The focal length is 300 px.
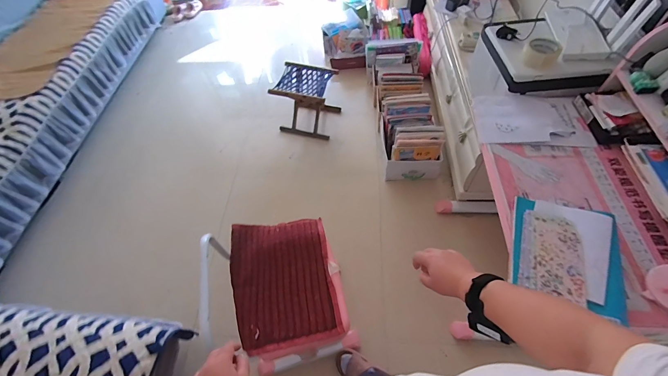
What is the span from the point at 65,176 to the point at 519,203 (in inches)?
85.02

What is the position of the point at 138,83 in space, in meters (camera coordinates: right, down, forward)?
(-1.353, -0.723, 2.085)

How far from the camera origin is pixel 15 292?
4.248 feet

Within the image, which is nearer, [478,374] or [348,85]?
[478,374]

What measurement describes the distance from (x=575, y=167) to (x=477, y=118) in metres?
0.300

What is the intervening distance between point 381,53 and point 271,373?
175.1 cm

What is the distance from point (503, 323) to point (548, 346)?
0.218 feet

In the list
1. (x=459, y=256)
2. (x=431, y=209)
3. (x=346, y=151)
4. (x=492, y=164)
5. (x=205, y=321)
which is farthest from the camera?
(x=346, y=151)

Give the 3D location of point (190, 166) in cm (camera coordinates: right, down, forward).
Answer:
(-86.0, -12.6, 180.4)

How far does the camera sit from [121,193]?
6.065ft

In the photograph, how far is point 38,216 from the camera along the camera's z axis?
1539 mm

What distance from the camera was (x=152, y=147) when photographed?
205.8 centimetres

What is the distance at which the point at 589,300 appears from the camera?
0.619m

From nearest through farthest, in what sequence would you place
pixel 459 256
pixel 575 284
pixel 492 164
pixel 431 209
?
1. pixel 459 256
2. pixel 575 284
3. pixel 492 164
4. pixel 431 209

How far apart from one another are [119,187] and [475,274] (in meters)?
2.058

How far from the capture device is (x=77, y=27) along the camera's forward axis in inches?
74.05

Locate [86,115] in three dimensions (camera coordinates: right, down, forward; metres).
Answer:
(-1.464, -0.427, 1.783)

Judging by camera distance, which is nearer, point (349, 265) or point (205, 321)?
point (205, 321)

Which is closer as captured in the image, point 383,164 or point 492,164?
point 492,164

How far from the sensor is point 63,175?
1.665 meters

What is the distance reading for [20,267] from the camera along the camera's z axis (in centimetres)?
141.8

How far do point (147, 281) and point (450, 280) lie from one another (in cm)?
139.6

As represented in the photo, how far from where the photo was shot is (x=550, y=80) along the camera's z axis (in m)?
0.945
